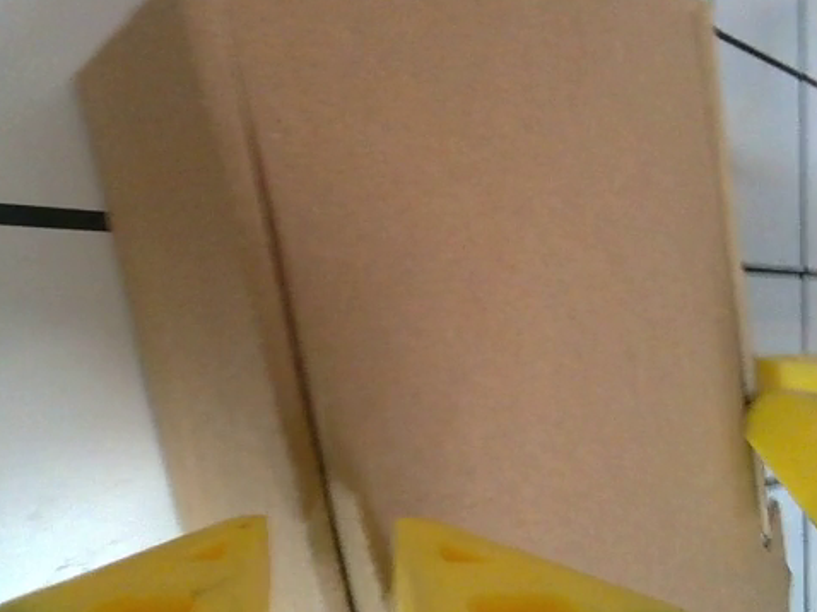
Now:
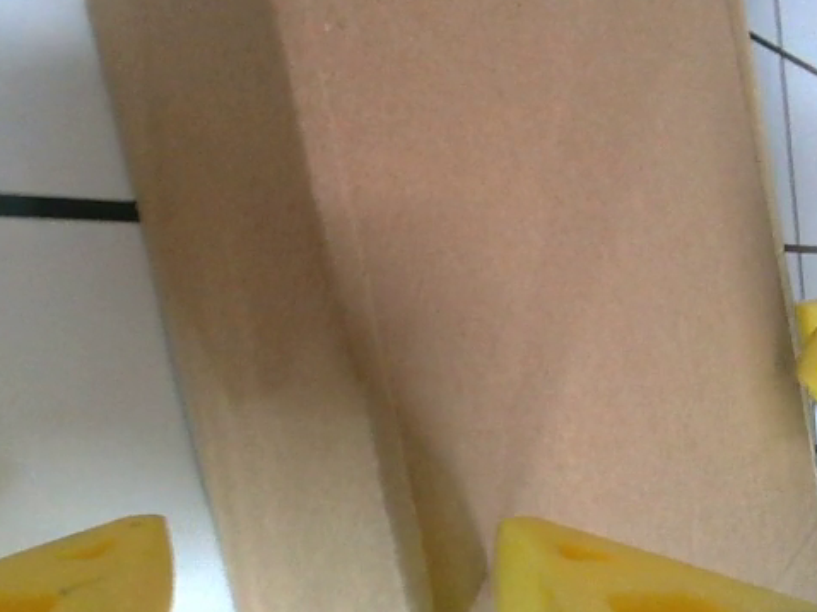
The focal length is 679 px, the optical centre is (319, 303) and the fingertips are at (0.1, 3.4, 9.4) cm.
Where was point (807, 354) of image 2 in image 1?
[754, 412]
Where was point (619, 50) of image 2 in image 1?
[579, 117]
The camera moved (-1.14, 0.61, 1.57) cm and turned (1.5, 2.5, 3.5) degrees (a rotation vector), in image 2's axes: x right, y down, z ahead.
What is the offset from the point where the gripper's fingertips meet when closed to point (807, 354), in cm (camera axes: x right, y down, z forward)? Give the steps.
Match in image 1: (754, 412)
Lens distortion: small
Corrected for the turn = (754, 412) rotated by (-1.5, -2.5, -3.5) degrees = (721, 402)
Disparity in x = 721 − 807 = -86 px
Pixels from centre = 721 − 319 = 402 px
Depth = (focal length × move right − pixels from centre × move ahead) / disparity = (679 × (-1.14) − 402 × 1.57) / (-86) = (-774.06 − 631.14) / (-86) = -1405.2 / (-86) = 16.3 cm
Right of the camera ≈ 11.9 cm
Down from the camera ≈ 1.3 cm
From the fingertips = (right, down, depth) − fingertips = (11.9, 1.3, 16.3) − (0.1, 3.4, 9.4) = (11.8, -2.1, 6.9) cm
Is that point where the fingertips would close? no
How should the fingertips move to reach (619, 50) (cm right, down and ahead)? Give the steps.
Match in image 1: (579, 117)
Lens distortion: small
Corrected for the turn = (579, 117) rotated by (-1.5, -2.5, -3.5) degrees = (533, 124)
Disparity in x = 533 − 619 = -86 px
Pixels from centre = 533 − 319 = 214 px
Depth = (focal length × move right − pixels from centre × move ahead) / disparity = (679 × (-1.14) − 214 × 1.57) / (-86) = (-774.06 − 335.98) / (-86) = -1110.04 / (-86) = 12.9 cm
Right of the camera = (x − centre x) × depth / focal length = (619 − 319) × 12.9 / 679 = 5.7 cm
Down from the camera = (y − centre y) × depth / focal length = (50 − 303) × 12.9 / 679 = -4.8 cm
From the fingertips = (right, down, depth) − fingertips = (5.7, -4.8, 12.9) − (0.1, 3.4, 9.4) = (5.6, -8.2, 3.5) cm
Is that point where the fingertips would close? no
